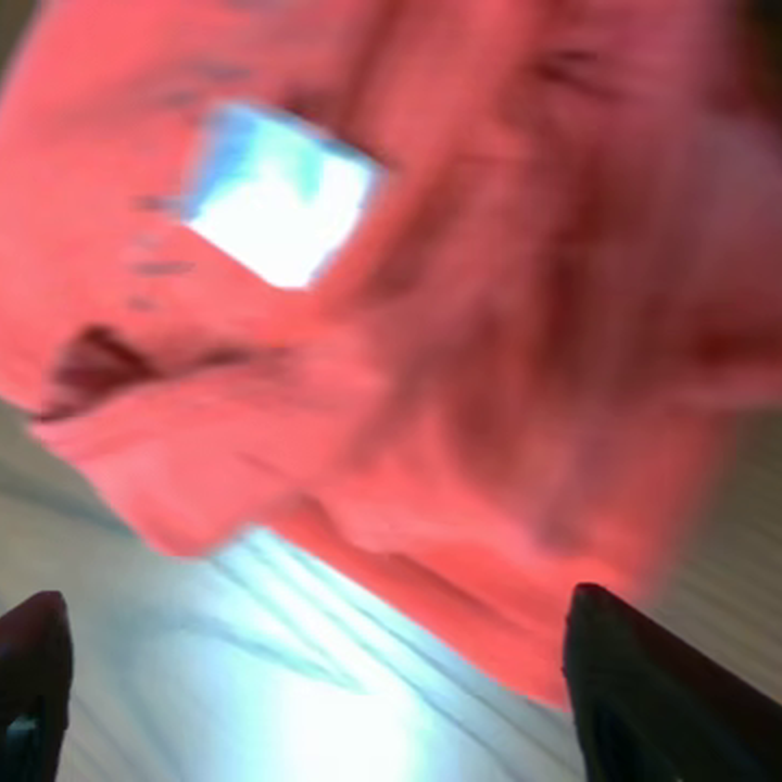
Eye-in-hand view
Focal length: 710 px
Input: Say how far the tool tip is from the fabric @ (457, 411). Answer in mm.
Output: 93 mm
